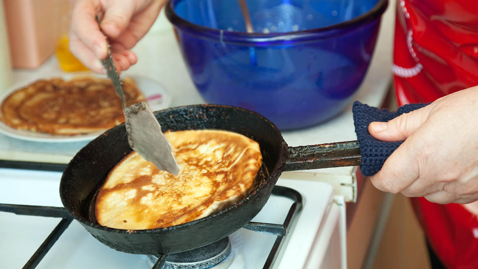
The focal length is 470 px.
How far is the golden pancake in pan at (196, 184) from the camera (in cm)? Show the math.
Edges: (99, 189), (260, 167)
Actual size ≈ 23.7 cm
Apparent size = √((260 - 99)² + (189 - 167)²) = 162 px
Depth = focal length × actual size / apparent size = 470 × 23.7 / 162 = 68.8 cm
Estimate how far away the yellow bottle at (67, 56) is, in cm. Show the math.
Edges: (61, 37), (83, 71)
Actual size ≈ 11.4 cm
Apparent size = √((83 - 61)² + (71 - 37)²) = 40 px
Depth = focal length × actual size / apparent size = 470 × 11.4 / 40 = 133.9 cm
